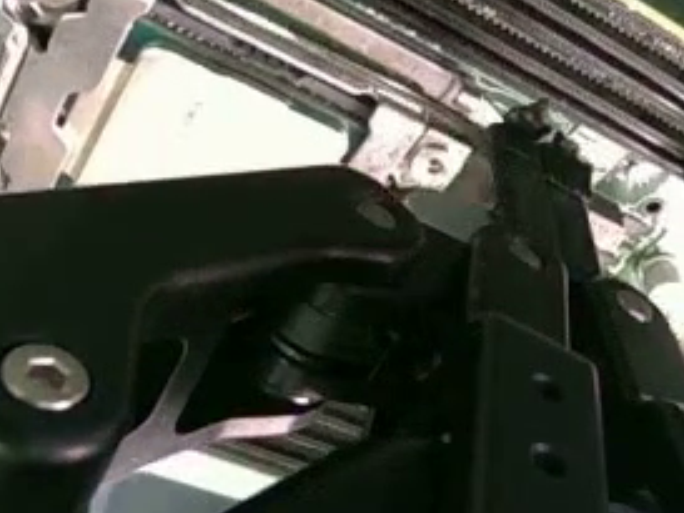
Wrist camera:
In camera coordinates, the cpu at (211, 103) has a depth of 16.9 cm.
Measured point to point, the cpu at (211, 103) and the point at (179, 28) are 1.3 cm apart.
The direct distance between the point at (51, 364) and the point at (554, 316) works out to 5.9 cm.
